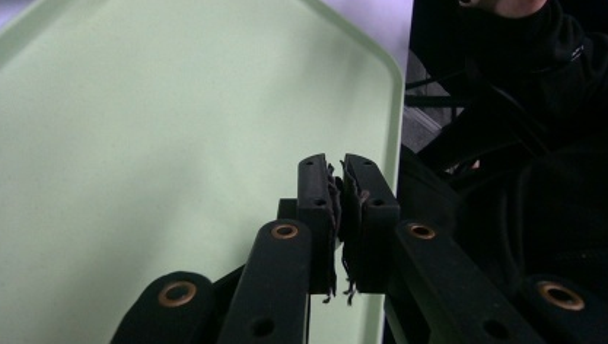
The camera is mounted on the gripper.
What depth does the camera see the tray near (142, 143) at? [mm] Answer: 185 mm.
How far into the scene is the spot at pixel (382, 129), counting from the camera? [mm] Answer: 310 mm.
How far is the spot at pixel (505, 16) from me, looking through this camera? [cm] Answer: 30.5 cm.
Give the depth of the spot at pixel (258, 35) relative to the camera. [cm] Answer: 26.8 cm.
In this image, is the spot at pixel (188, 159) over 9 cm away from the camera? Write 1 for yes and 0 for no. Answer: 1
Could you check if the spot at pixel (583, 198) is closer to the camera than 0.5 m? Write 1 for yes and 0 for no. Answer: 1
